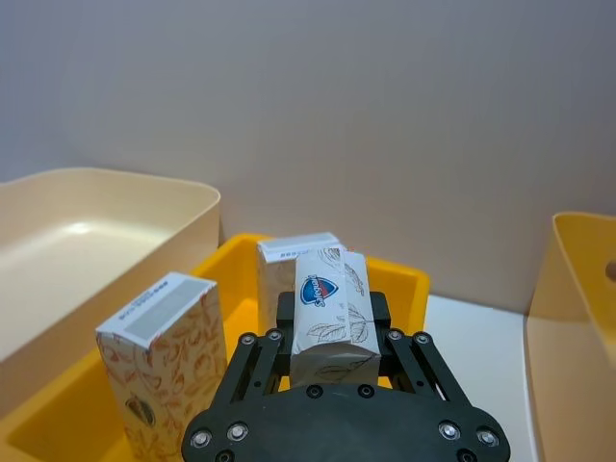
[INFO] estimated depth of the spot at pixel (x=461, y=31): 30.9 cm
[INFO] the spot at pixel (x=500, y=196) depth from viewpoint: 35.1 cm
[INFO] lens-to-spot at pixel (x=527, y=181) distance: 33.8 cm
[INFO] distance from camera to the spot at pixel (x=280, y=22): 35.1 cm
